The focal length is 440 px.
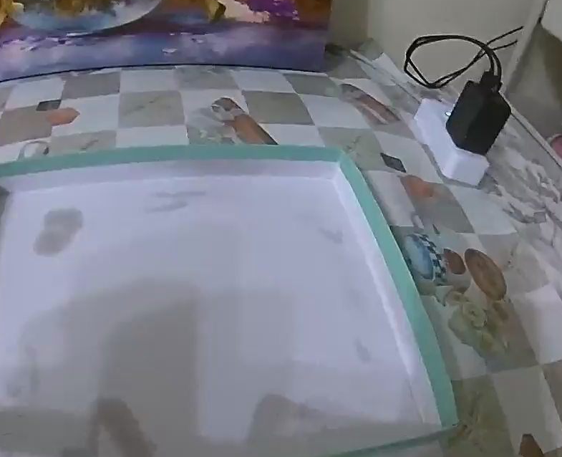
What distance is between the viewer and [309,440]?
216 millimetres

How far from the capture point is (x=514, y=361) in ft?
0.959

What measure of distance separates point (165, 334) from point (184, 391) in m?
0.037

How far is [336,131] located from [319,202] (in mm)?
117

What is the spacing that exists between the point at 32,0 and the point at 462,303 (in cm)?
52.5

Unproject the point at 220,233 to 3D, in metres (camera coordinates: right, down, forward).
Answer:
(-0.042, 0.003, 0.306)

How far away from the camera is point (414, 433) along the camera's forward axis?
23.1 centimetres

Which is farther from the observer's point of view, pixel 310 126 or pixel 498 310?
pixel 310 126

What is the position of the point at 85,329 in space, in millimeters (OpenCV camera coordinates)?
(-114, 56, 233)

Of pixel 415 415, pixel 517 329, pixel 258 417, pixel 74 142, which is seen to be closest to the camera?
pixel 258 417

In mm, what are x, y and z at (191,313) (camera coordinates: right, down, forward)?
(-54, 50, 256)

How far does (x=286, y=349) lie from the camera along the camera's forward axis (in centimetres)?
25.3

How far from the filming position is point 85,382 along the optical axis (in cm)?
21.1

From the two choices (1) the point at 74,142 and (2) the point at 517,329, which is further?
(1) the point at 74,142

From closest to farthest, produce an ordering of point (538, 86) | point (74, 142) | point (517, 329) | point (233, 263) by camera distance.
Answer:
point (233, 263) < point (517, 329) < point (74, 142) < point (538, 86)

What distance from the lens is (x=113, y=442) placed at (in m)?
0.192

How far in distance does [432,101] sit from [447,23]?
0.224m

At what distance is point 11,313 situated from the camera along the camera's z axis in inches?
9.04

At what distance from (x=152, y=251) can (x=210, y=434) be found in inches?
5.09

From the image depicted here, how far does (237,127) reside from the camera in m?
0.405

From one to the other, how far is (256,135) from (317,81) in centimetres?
16.4

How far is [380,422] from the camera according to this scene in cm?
23.2
